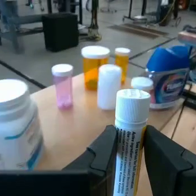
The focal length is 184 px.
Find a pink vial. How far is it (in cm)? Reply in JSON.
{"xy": [64, 84], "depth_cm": 24.9}
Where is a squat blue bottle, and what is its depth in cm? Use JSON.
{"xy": [172, 76], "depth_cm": 25.2}
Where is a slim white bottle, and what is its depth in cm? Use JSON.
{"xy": [129, 133], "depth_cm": 10.0}
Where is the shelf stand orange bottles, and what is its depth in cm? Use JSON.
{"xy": [94, 64], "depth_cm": 29.4}
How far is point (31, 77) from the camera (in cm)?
225.8
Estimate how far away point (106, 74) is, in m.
0.248
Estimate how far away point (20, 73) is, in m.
2.322
